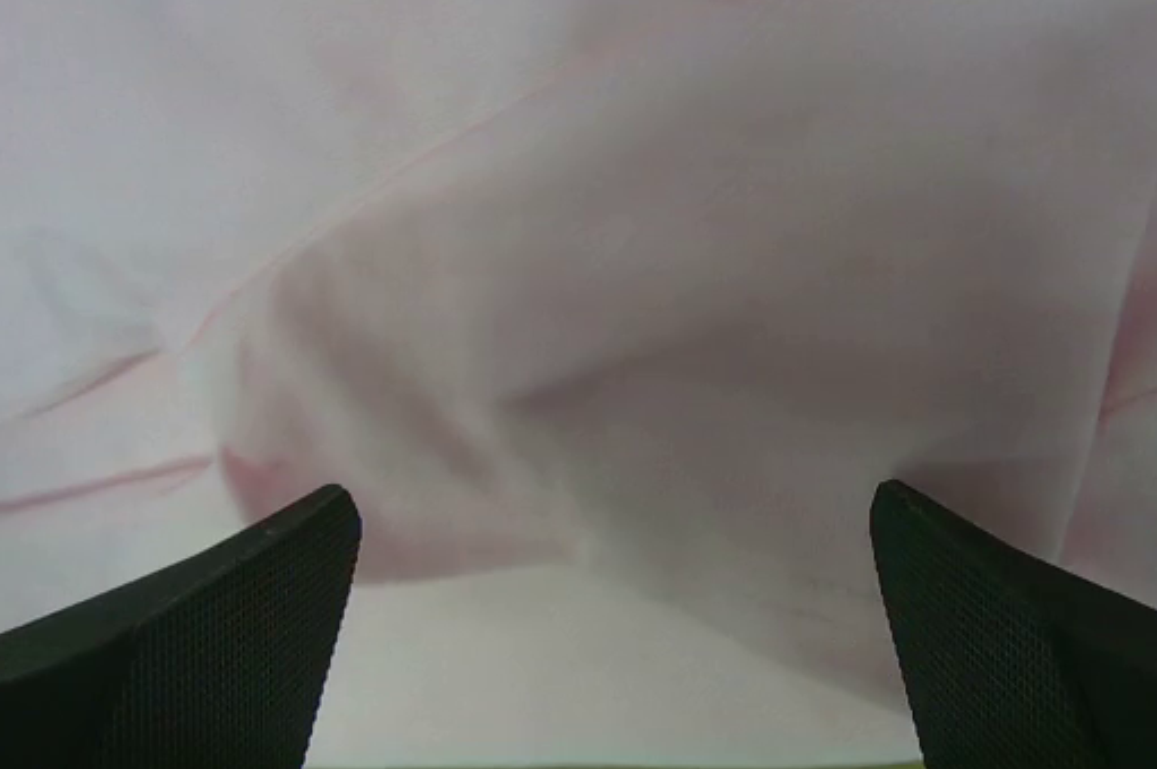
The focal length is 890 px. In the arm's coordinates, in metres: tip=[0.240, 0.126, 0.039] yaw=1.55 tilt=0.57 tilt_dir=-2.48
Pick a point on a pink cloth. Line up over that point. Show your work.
Pink cloth: at (610, 204)
Going straight down, the gripper lands at: (658, 443)
Error right in the picture ≈ -0.007 m
Error up in the picture ≈ 0.046 m
Picture right, in the arm's axes = (cos(yaw), sin(yaw)) = (cos(1.55), sin(1.55)) = (0.021, 1.000)
Picture up, in the arm's axes = (-sin(yaw), cos(yaw)) = (-1.000, 0.021)
Move = error right × picture right + error up × picture up = -0.007 × (0.021, 1.000) + 0.046 × (-1.000, 0.021) = (-0.046, -0.006) m
New position = tip + move = (0.240, 0.126) + (-0.046, -0.006) = (0.194, 0.120) m
Length of the move = √((-0.046)² + (-0.006)²) = 0.046 m
Lined up already (within 0.02 m)? 0.046 ≥ 0.02, so no
